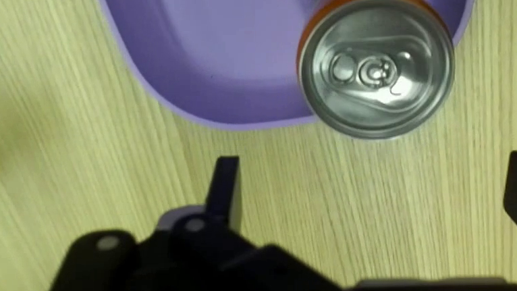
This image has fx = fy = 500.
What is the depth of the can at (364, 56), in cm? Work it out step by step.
Real span ~ 5.2 cm
Edge pixels: (310, 106), (425, 2)
Apparent span = sqrt((425 - 310)**2 + (106 - 2)**2) = 155 px
Distance from the camera = focal length * real span / apparent span = 500 * 5.2 / 155 = 16.8 cm
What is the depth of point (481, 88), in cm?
27.9
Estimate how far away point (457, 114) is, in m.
0.287
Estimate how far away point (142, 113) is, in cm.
30.9
